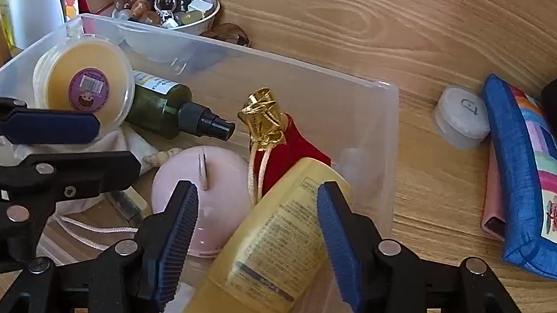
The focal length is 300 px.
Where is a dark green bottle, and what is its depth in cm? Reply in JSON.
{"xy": [162, 106], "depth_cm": 20.0}
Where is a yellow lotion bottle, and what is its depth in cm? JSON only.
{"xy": [275, 253], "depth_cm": 12.9}
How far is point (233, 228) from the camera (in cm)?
14.6
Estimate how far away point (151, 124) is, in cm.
20.4
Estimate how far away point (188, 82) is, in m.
0.22
